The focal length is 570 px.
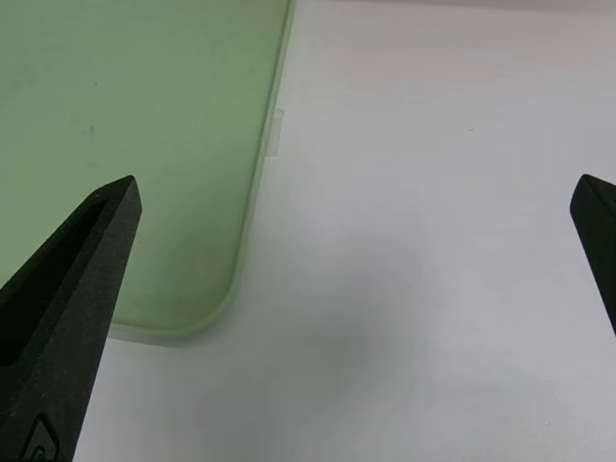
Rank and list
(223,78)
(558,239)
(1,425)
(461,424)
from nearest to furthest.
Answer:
(1,425), (461,424), (558,239), (223,78)

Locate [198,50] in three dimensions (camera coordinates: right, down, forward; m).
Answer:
(-0.068, -0.112, 0.348)

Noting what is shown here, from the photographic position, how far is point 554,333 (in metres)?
0.274

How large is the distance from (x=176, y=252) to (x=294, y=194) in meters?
0.070

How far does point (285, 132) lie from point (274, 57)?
0.052 m

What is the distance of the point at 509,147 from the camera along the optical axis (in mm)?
311

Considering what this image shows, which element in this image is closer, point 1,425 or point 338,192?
point 1,425

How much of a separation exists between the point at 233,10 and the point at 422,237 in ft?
0.625

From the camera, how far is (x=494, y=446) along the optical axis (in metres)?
0.258

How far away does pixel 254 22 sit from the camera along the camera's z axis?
35.3 cm

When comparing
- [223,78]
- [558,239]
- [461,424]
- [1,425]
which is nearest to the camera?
[1,425]

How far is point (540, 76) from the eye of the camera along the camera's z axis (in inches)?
12.84

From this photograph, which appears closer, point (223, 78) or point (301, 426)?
point (301, 426)

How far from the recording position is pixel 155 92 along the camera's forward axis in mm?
339

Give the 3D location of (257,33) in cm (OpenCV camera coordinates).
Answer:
(-3.2, -12.4, 34.9)

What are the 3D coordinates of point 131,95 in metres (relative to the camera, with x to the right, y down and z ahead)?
(-0.107, -0.083, 0.340)

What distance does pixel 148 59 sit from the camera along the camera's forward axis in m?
0.348

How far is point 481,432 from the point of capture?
0.261m

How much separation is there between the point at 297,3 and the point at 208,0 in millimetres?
58

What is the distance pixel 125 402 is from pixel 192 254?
0.080m

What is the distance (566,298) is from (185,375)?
0.630 ft

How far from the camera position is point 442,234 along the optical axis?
29.6 centimetres

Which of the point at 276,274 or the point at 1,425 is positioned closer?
the point at 1,425
